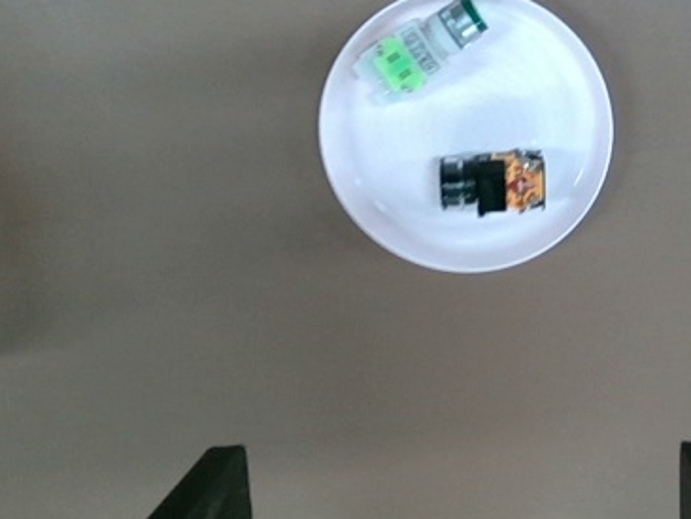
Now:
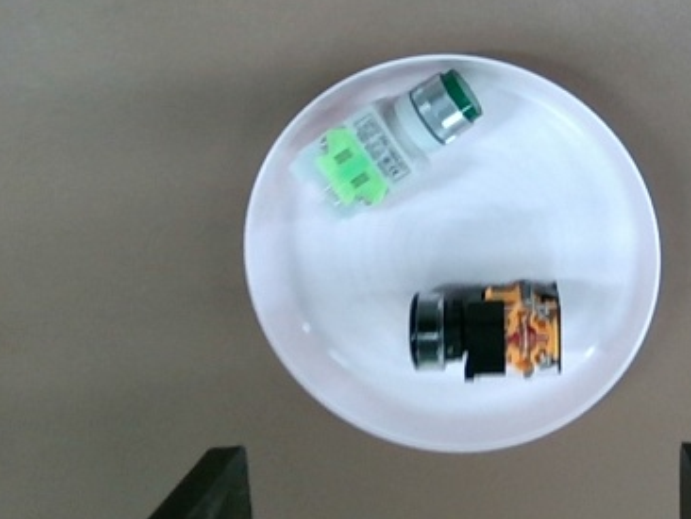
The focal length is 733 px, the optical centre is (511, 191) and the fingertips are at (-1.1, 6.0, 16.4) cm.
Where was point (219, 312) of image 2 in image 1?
[296, 178]
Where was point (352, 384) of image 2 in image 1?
[393, 225]
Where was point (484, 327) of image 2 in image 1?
[491, 178]
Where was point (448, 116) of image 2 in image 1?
[466, 28]
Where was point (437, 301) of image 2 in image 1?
[457, 162]
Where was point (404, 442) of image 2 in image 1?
[431, 266]
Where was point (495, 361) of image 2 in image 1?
[499, 202]
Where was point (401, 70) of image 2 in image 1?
out of view
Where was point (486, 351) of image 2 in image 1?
[492, 196]
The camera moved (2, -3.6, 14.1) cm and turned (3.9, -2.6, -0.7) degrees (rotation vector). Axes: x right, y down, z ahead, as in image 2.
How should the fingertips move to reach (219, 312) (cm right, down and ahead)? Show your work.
Match in image 1: (296, 178)
Lens distortion: small
Without the rotation = (296, 178) rotated by (-3.9, 2.6, 0.7) degrees = (331, 225)
Shift in x = 331 − 219 = 112 px
Pixels from centre = 331 − 511 = -180 px
Depth = (focal length × move right − pixels from centre × move ahead) ÷ shift = (733 × 2 − (-180) × 14.1) ÷ 112 = (1466 − (-2538)) ÷ 112 = 4004 ÷ 112 = 35.8 cm
Right of the camera = (x − centre x) × depth ÷ focal length = (219 − 511) × 35.8 ÷ 733 = -14.3 cm
Down from the camera = (y − centre y) × depth ÷ focal length = (312 − 191) × 35.8 ÷ 733 = 5.9 cm
Offset = (right, down, depth) − fingertips = (-14.3, 5.9, 35.8) − (-1.1, 6.0, 16.4) = (-13.2, -0.1, 19.4) cm
Between the fingers? no
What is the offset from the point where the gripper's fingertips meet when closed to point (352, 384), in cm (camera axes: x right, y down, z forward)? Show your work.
Match in image 1: (393, 225)
Lens distortion: small
Without the rotation = (393, 225) rotated by (-3.9, 2.6, 0.7) degrees = (426, 274)
Shift in y = 274 − 384 = -110 px
Pixels from centre = 274 − 191 = 83 px
Depth = (focal length × move down − pixels from centre × move ahead) ÷ shift = (733 × (-3.6) − 83 × 14.1) ÷ (-110) = (-2638.8 − 1170.3) ÷ (-110) = -3809.1 ÷ (-110) = 34.6 cm
Right of the camera = (x − centre x) × depth ÷ focal length = (352 − 511) × 34.6 ÷ 733 = -7.5 cm
Down from the camera = (y − centre y) × depth ÷ focal length = (384 − 191) × 34.6 ÷ 733 = 9.1 cm
Offset = (right, down, depth) − fingertips = (-7.5, 9.1, 34.6) − (-1.1, 6.0, 16.4) = (-6.4, 3.1, 18.2) cm
Between the fingers? no
